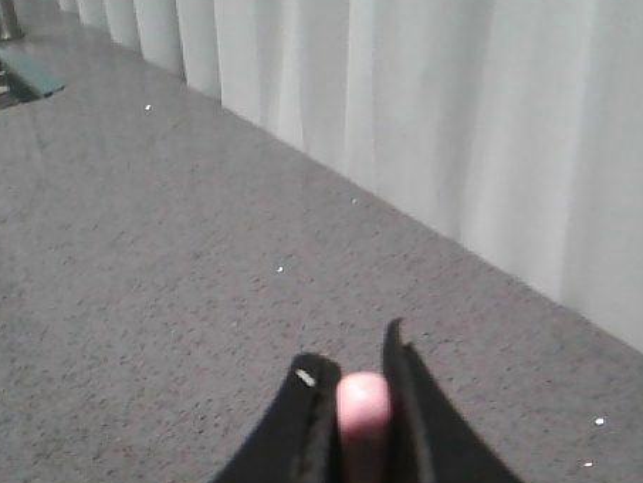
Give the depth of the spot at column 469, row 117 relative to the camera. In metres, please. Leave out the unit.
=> 0.695
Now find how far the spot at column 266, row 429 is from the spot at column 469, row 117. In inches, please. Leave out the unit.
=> 25.3
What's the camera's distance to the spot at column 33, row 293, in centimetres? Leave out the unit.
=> 71.8
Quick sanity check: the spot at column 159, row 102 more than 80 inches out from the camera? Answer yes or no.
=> No
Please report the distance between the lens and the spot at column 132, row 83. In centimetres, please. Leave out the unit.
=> 114.4
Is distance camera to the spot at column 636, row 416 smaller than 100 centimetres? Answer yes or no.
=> Yes
